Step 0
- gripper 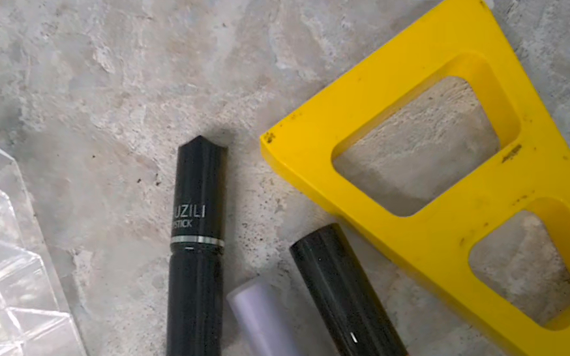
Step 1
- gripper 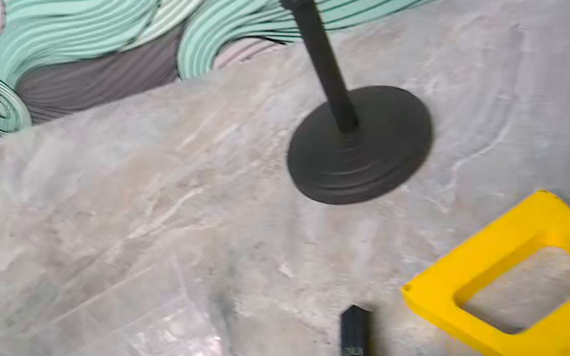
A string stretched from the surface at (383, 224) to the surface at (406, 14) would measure 18 cm.
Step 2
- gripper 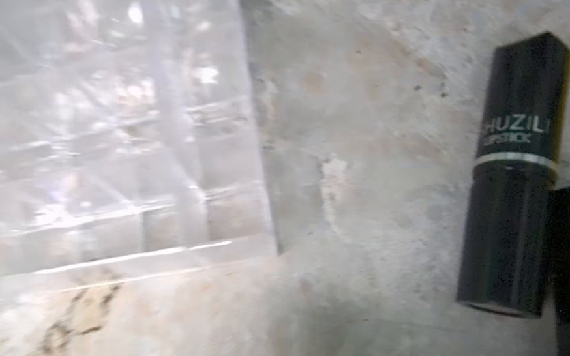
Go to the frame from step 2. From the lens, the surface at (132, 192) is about 14 cm away.
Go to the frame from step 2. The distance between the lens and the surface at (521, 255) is 12 cm.
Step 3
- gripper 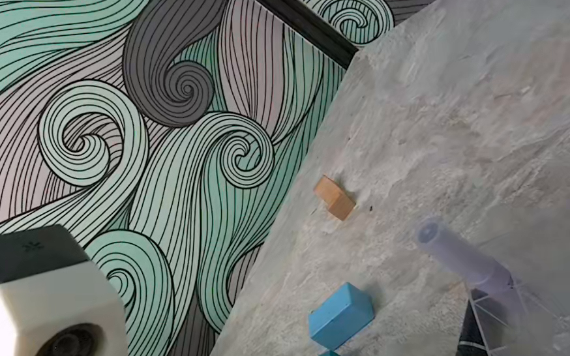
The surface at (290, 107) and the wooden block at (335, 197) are 34 cm apart.
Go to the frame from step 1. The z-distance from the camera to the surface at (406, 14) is 38 cm.
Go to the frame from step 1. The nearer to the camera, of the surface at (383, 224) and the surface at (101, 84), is the surface at (383, 224).
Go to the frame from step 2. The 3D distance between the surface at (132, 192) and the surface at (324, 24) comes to 8 cm.
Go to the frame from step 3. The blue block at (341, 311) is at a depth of 38 cm.
